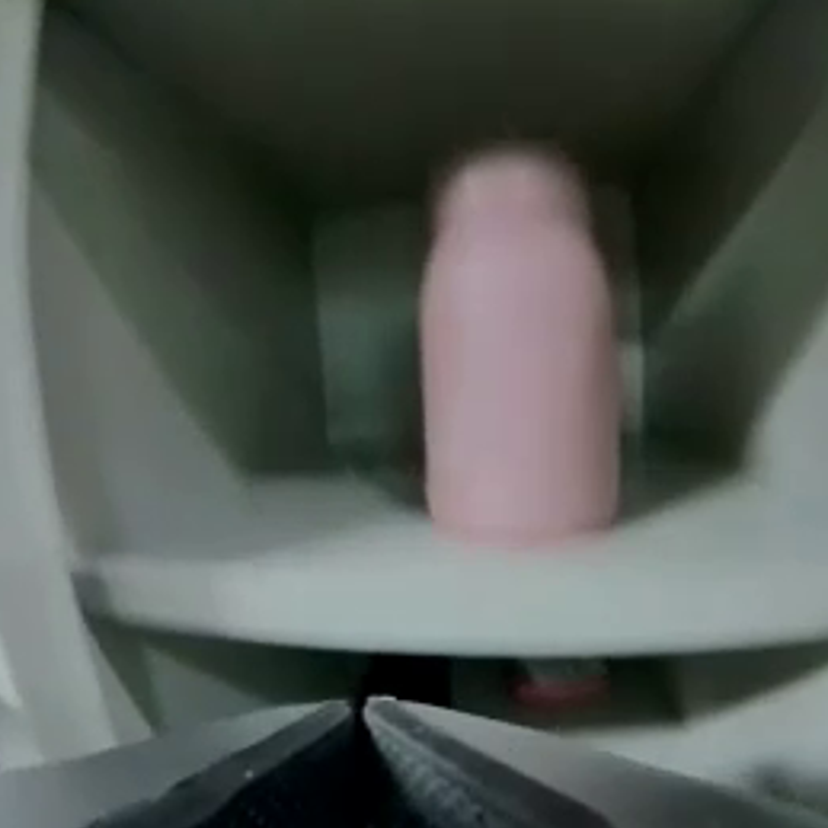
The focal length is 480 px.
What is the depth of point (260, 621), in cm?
15.7
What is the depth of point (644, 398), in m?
0.425
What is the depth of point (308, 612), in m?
0.153
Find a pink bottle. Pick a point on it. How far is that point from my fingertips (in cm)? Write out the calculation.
Where the fingertips would meet: at (330, 690), depth ≈ 10.7 cm
Pink bottle: at (516, 302), depth ≈ 15.5 cm
Ahead = object depth - fingertip depth = 15.5 - 10.7 = 4.8 cm
Right of the fingertips ≈ 6.0 cm
Down from the fingertips ≈ -10.8 cm
Total distance = √(ahead² + right² + down²) = √(4.8² + 6.0² + (-10.8)²) = 13.3 cm
